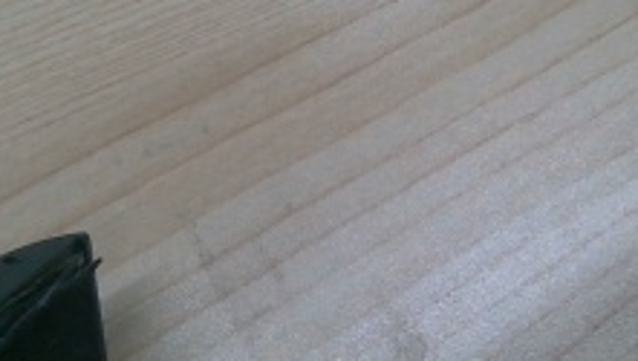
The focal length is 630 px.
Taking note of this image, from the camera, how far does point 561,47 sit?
0.12 meters

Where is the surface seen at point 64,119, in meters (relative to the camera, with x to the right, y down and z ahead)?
(-0.048, -0.011, 0.122)

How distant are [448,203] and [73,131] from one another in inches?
2.81

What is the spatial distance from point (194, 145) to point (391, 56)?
0.04 meters

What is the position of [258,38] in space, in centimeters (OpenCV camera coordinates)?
(-1.2, -2.9, 13.0)

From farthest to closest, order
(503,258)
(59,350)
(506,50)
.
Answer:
1. (506,50)
2. (503,258)
3. (59,350)

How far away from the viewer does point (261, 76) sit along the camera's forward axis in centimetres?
12.5

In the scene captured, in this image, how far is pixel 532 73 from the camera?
12.2 centimetres

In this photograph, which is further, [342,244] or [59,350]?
[342,244]

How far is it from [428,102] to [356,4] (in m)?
0.03

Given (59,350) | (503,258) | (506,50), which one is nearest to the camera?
(59,350)

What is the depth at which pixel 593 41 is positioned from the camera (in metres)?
0.13

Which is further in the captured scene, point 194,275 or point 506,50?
point 506,50

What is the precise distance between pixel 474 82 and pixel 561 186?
27mm

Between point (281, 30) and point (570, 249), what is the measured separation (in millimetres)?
71

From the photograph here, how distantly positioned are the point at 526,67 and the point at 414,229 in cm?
4.2

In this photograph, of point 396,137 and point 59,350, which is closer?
point 59,350

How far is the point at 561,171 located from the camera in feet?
0.37

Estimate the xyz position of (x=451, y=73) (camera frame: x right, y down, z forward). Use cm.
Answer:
(2.6, -2.1, 12.3)

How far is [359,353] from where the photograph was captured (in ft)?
0.32

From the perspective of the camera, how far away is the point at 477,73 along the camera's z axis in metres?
0.12

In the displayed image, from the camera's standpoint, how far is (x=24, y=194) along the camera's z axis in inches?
4.50

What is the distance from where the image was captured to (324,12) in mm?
132
